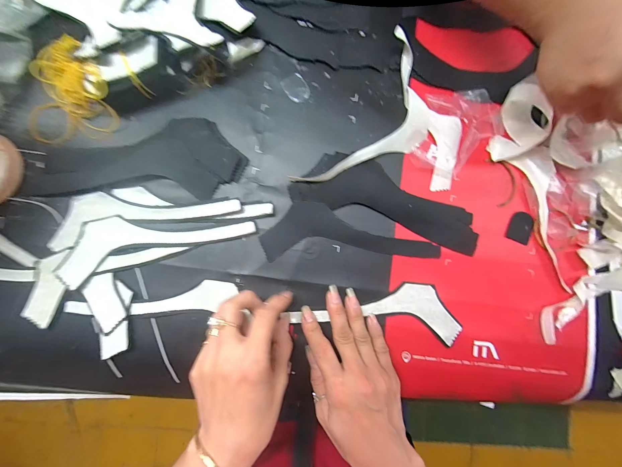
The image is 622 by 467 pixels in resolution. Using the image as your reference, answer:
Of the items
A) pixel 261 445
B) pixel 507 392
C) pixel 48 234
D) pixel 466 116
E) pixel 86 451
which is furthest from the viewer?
pixel 86 451

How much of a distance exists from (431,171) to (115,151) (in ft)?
1.078

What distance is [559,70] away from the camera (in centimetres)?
20.9

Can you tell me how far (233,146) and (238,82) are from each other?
7.2cm

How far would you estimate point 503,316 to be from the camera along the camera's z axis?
287mm

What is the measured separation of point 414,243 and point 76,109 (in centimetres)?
37.5

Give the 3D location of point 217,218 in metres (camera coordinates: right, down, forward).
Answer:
(-0.097, -0.015, 0.270)

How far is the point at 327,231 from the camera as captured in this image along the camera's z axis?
0.278m

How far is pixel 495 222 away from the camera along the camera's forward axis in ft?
0.955

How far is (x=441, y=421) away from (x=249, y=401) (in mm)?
1218

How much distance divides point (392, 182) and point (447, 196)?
0.066 m

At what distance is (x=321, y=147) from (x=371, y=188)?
69 millimetres

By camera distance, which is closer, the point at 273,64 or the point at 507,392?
the point at 273,64

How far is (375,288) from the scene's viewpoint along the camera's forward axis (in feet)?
0.911

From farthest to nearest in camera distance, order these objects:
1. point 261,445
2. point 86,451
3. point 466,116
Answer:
1. point 86,451
2. point 466,116
3. point 261,445

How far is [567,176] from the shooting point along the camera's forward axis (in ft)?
0.943

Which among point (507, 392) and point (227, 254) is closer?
point (227, 254)

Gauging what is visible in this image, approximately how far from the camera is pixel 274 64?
0.284m

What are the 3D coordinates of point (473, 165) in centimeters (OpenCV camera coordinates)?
(17.8, -7.4, 28.6)

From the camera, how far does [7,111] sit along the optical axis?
26.4cm

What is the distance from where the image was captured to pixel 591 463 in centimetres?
101.1

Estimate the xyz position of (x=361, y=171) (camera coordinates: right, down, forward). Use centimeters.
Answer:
(5.3, -6.6, 27.7)
